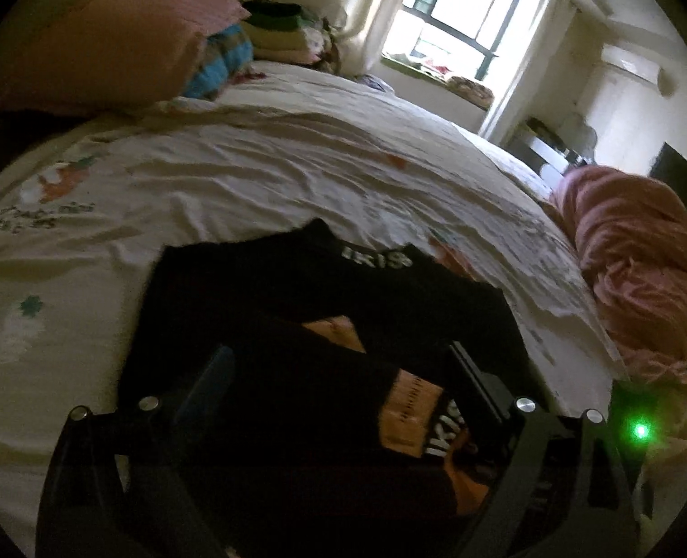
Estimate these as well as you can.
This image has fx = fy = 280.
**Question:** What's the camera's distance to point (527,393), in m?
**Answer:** It's about 0.248m away.

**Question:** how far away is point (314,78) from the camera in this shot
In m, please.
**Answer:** The camera is 1.045m from point (314,78).

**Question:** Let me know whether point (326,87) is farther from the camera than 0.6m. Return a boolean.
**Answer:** true

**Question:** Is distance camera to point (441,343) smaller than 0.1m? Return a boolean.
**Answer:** false

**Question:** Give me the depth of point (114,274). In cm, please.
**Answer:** That's 19.1cm.

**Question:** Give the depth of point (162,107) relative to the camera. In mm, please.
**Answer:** Roughly 346mm from the viewpoint.

